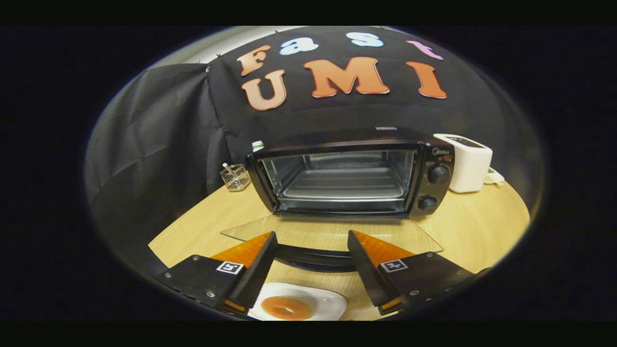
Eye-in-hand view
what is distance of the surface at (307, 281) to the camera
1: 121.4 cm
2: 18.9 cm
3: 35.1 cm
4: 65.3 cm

2

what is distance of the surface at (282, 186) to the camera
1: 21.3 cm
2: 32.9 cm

2

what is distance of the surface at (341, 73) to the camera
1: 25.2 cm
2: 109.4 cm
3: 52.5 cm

3

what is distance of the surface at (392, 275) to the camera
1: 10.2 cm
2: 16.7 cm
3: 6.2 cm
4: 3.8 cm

3

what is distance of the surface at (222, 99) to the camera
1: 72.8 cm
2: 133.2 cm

1

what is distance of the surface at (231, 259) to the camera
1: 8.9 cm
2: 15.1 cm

1

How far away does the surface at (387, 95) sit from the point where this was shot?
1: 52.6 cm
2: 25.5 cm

1

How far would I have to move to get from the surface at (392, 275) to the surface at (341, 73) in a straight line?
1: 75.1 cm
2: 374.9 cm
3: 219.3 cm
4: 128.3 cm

1

